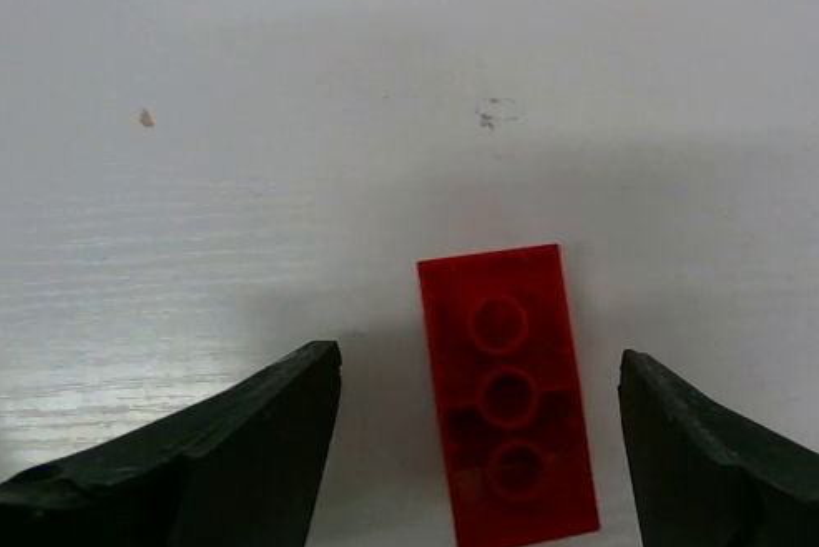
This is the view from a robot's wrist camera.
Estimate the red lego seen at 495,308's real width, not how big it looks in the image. 3.1 centimetres
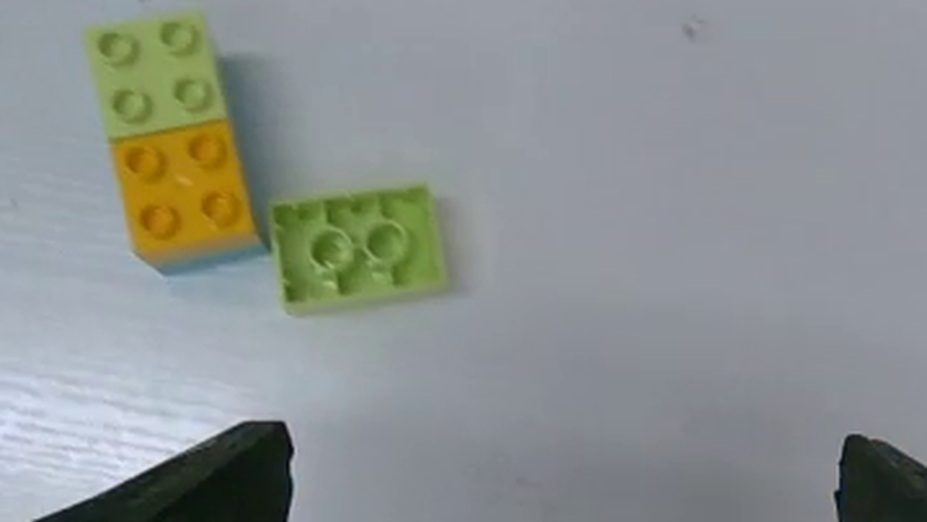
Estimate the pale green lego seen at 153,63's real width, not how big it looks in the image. 3.2 centimetres
